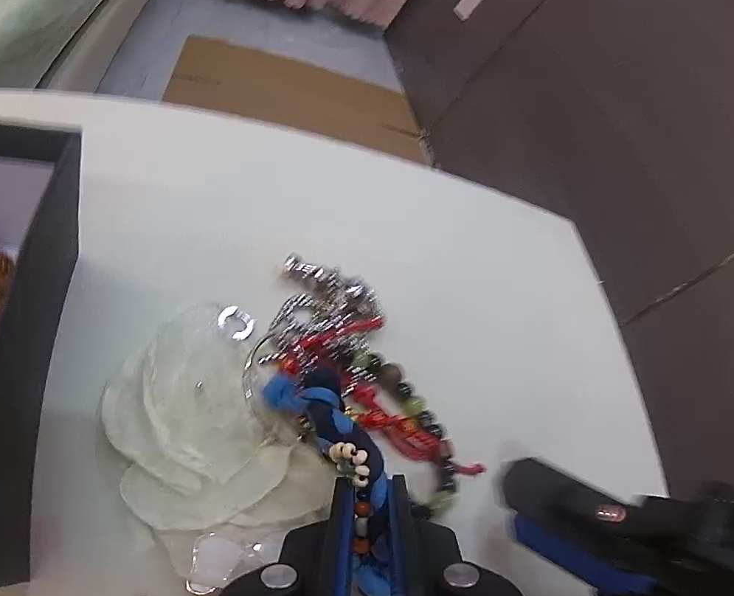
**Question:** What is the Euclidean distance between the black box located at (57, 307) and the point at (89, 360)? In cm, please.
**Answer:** 2.1cm

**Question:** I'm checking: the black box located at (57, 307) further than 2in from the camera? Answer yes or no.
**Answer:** yes

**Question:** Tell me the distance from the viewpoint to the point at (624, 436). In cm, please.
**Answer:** 24.0cm

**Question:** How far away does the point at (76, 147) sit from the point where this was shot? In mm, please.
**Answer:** 104mm

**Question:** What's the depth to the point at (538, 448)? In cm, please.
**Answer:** 20.1cm

